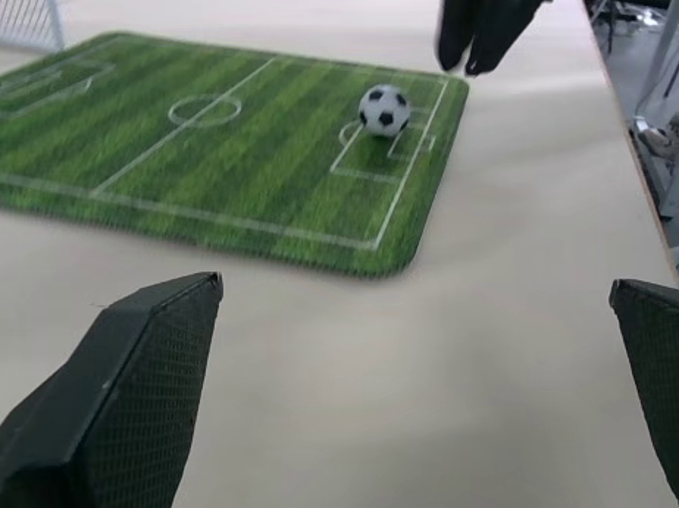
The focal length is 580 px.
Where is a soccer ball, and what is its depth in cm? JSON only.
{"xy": [384, 104], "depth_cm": 24.4}
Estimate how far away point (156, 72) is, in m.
0.304
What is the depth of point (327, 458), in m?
0.124
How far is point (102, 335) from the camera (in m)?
0.071
